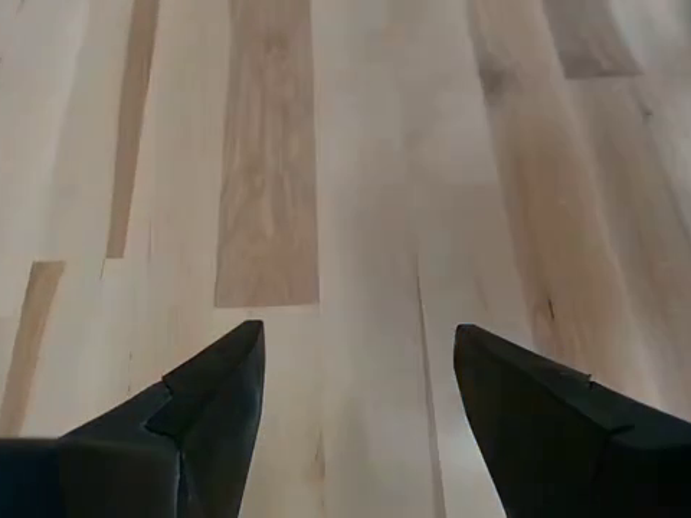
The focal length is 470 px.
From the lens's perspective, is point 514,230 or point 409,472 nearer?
point 409,472

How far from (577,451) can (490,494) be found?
126 millimetres

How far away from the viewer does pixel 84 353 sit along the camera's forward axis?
19.1cm

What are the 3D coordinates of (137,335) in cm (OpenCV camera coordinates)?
(-8.9, 3.3, 19.4)

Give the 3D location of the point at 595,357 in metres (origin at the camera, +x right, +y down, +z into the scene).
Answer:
(0.101, 0.040, 0.195)

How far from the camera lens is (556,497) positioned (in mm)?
71

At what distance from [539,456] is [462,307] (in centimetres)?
12.9

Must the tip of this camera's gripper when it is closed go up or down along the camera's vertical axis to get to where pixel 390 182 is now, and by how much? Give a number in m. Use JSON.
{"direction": "up", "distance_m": 0.056}

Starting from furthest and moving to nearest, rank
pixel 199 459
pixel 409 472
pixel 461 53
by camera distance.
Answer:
pixel 461 53 → pixel 409 472 → pixel 199 459

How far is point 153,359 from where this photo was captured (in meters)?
0.19

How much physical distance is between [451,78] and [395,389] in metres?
0.16

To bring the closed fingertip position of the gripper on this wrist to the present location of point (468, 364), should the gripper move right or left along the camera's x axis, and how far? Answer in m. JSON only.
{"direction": "right", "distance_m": 0.022}

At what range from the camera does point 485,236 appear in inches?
8.45

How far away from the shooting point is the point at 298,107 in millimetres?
241

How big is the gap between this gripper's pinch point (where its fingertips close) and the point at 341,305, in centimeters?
9.2

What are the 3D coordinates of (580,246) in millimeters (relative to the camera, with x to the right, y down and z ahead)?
(104, -5, 213)

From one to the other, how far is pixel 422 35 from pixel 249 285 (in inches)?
6.65

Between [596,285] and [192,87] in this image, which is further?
[192,87]

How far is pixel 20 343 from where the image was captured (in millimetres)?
192

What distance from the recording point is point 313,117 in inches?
9.39

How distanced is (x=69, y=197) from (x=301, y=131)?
11.8cm

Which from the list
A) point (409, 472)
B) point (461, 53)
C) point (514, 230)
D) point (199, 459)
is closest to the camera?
point (199, 459)

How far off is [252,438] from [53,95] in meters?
0.24

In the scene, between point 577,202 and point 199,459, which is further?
point 577,202

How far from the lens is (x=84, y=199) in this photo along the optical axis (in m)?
0.22

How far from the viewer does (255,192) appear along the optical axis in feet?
0.73

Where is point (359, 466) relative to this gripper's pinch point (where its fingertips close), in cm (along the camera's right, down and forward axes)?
(0.1, 6.0, 6.8)
